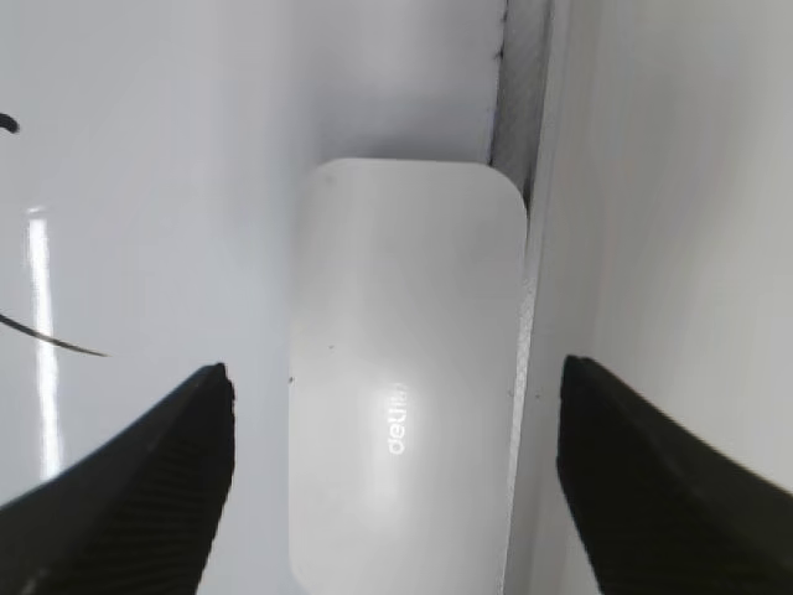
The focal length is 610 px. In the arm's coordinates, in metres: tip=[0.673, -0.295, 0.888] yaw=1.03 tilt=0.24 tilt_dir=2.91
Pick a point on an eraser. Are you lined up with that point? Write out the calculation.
Eraser: at (403, 248)
Going straight down, the gripper lands at: (404, 323)
Gap right in the image ≈ 0.000 m
Gap up in the image ≈ 0.022 m
Image right, in the arm's axes = (cos(yaw), sin(yaw)) = (cos(1.03), sin(1.03)) = (0.515, 0.857)
Image up, in the arm's axes = (-sin(yaw), cos(yaw)) = (-0.857, 0.515)
Move = gap right × image right + gap up × image up = 0.000 × (0.515, 0.857) + 0.022 × (-0.857, 0.515) = (-0.019, 0.011) m
Target = tip + move = (0.673, -0.295) + (-0.019, 0.011) = (0.654, -0.284) m
Distance to move = √((-0.019)² + 0.011²) = 0.022 m
Lined up (within 0.02 m)? 0.022 ≥ 0.02, so no
